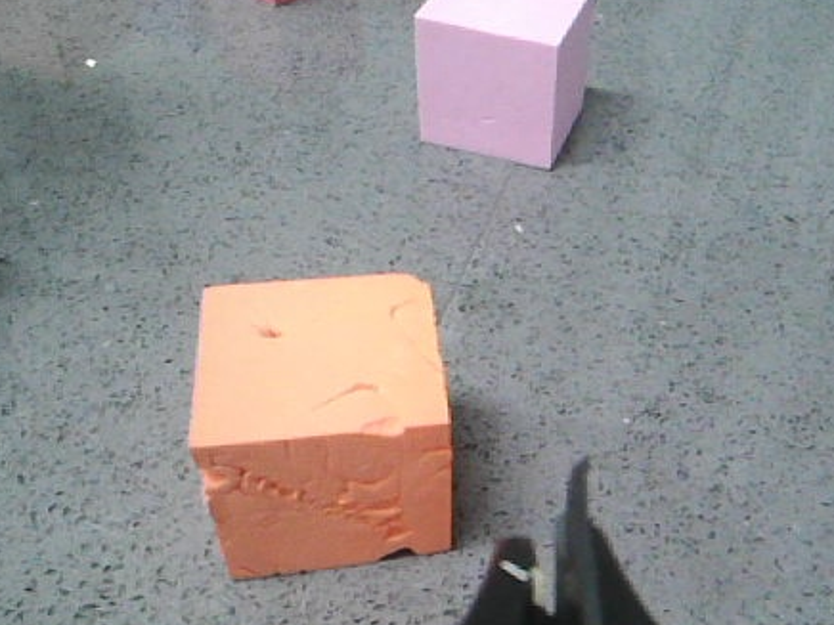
### How wide does the block located at (322, 423) measure in meters? Roughly is fine.
0.06

